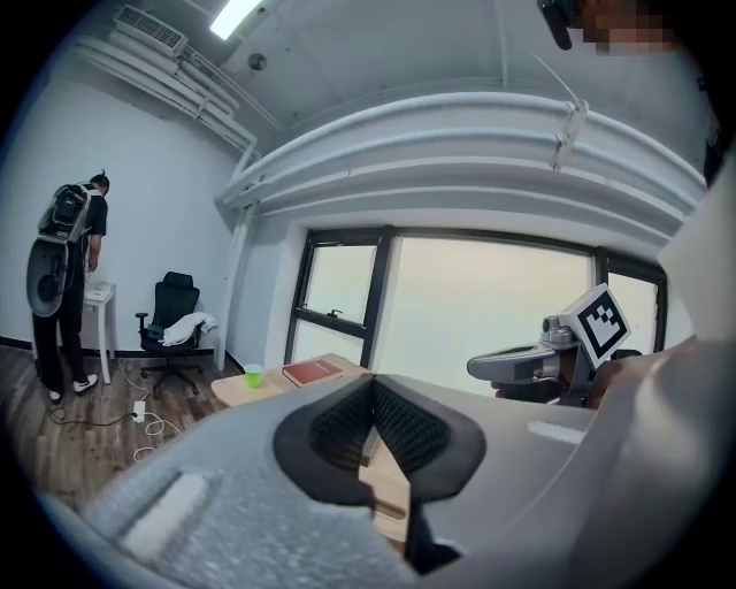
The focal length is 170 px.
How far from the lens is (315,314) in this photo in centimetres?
162.0

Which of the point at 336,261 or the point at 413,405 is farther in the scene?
the point at 336,261

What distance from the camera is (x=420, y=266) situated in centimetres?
129.4

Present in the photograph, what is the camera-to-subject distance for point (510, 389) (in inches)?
6.23

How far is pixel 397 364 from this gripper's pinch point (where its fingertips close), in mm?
1293

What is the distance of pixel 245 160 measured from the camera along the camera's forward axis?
55.57 inches

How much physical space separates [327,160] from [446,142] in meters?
0.727

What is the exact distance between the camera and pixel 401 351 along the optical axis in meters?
1.278

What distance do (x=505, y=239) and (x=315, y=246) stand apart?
5.534 feet

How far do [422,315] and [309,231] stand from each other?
1417 mm

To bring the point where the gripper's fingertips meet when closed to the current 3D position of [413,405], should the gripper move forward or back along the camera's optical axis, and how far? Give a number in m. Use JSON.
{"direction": "back", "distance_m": 0.041}

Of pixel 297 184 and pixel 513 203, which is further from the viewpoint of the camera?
pixel 297 184

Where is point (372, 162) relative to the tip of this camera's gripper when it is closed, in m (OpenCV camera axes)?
(0.003, -0.833, 0.798)

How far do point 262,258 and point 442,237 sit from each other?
69.40 inches

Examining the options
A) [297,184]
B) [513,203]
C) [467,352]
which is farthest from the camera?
[297,184]

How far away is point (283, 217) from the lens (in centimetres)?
161.8

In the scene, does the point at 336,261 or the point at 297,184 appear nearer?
the point at 297,184

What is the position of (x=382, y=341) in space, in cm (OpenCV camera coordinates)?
(9.8, 39.7, 136.0)

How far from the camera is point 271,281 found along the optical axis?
1544mm

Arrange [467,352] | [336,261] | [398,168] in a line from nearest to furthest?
[398,168] → [467,352] → [336,261]

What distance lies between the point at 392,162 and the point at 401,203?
26.9 centimetres

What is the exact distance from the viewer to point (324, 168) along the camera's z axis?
3.328ft

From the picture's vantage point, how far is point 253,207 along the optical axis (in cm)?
167.0

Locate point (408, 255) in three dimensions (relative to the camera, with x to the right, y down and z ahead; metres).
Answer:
(0.307, -0.285, 1.344)

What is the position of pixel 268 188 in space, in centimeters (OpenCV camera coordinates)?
(-91.3, -93.3, 129.4)

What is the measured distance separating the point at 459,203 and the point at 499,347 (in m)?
0.968

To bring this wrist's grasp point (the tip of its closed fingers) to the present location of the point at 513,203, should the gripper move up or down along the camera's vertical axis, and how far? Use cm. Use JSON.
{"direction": "up", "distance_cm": 56.3}
